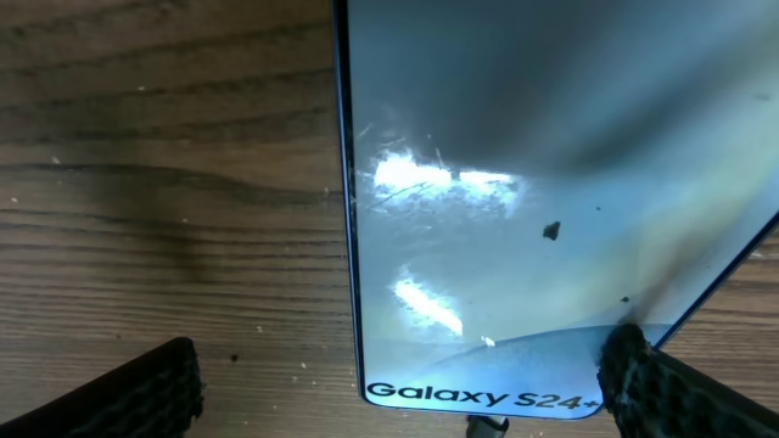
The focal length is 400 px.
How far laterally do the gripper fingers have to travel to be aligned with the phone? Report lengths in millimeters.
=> 27 millimeters to the right.
